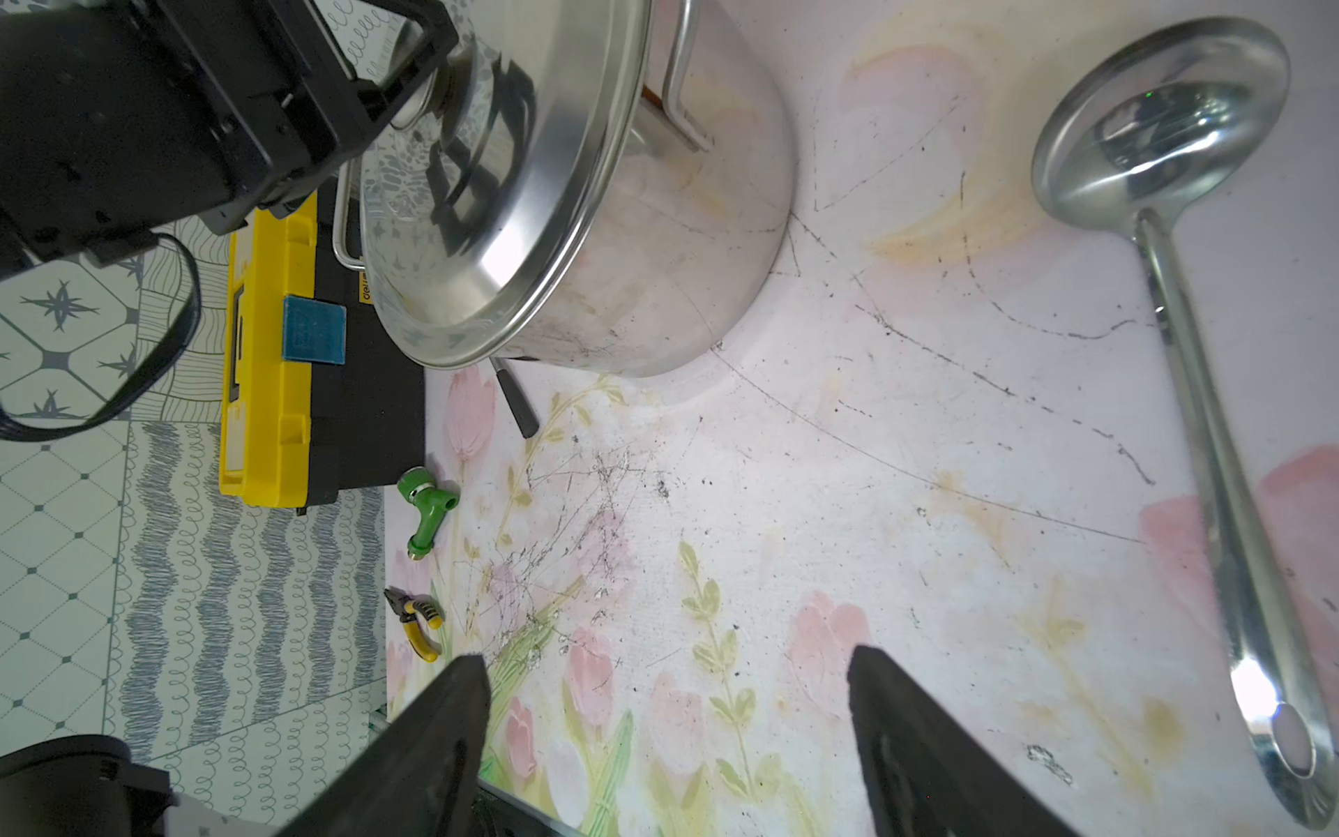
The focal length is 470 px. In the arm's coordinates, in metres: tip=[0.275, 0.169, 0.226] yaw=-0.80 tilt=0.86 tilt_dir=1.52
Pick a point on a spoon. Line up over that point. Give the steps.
Spoon: at (1160, 123)
Spot straight below the gripper: (904, 549)
Error right in the picture ≈ 0.107 m
Error up in the picture ≈ 0.165 m
Picture right, in the arm's axes = (cos(yaw), sin(yaw)) = (cos(-0.80), sin(-0.80)) = (0.697, -0.717)
Picture up, in the arm's axes = (-sin(yaw), cos(yaw)) = (0.717, 0.697)
Move = error right × picture right + error up × picture up = 0.107 × (0.697, -0.717) + 0.165 × (0.717, 0.697) = (0.193, 0.038) m
Target = tip + move = (0.275, 0.169) + (0.193, 0.038) = (0.468, 0.207) m
Length of the move = √(0.193² + 0.038²) = 0.197 m
Lined up already (within 0.02 m)? 0.197 ≥ 0.02, so no
